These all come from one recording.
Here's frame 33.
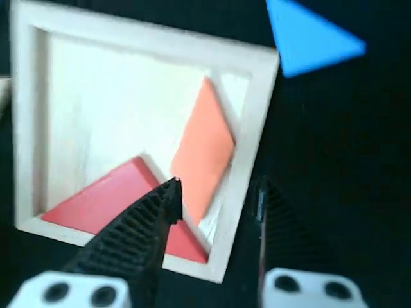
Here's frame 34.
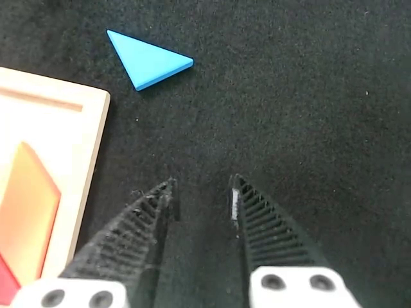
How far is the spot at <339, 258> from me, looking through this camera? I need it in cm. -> 16.1 cm
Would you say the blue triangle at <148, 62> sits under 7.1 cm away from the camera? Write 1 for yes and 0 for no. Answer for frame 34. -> 0
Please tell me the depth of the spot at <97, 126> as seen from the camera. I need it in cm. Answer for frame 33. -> 15.4 cm
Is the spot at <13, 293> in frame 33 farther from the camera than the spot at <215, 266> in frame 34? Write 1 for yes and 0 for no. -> 1
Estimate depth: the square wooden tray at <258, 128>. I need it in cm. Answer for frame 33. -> 14.0 cm
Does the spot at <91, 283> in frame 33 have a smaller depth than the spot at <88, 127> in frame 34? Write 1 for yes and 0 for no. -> 1
